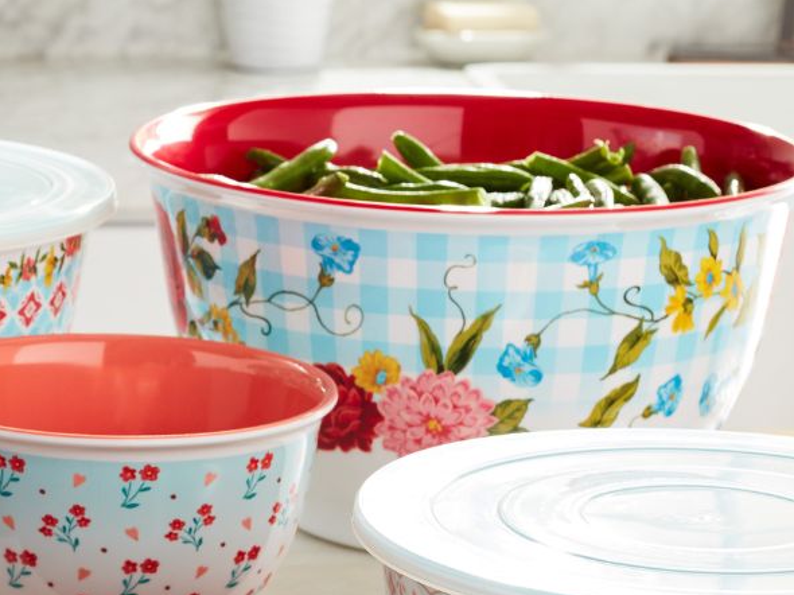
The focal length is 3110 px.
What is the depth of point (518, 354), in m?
1.224
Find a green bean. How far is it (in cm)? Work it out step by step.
Position in the image: (481, 175)
Edge pixels: (417, 170), (530, 179)
Size in the image = √((530 - 417)² + (179 - 170)²) = 113 px
True size ≈ 4.8 cm
Depth = focal length · true size / size in the image = 3110 · 4.8 / 113 = 132.1 cm
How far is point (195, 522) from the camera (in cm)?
112.0
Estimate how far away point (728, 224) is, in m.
1.230
